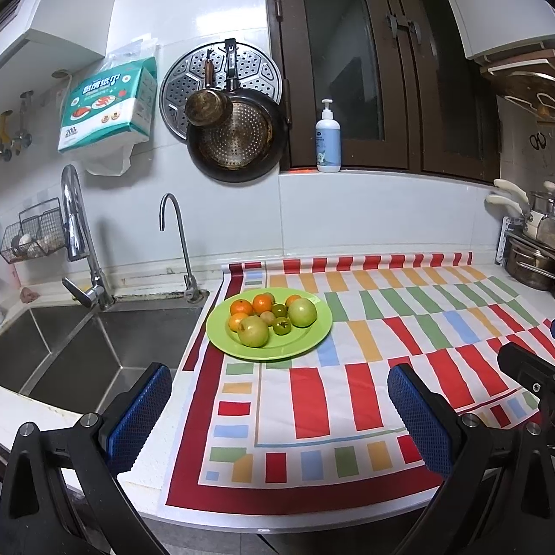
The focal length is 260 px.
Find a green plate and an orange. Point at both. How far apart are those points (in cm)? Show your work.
Green plate: pixel (300, 340), depth: about 40.5 cm
Orange: pixel (240, 305), depth: about 46.7 cm
Offset across the image: about 11.4 cm
Depth offset = 46.7 - 40.5 = 6.2 cm
Straight-line distance = sqrt(offset across the image^2 + depth offset^2) = sqrt(11.4^2 + 6.2^2) = 13.0 cm
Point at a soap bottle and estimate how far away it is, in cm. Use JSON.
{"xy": [328, 141], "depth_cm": 53.9}
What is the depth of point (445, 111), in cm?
52.7
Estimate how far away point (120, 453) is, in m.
0.058
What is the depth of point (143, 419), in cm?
7.6
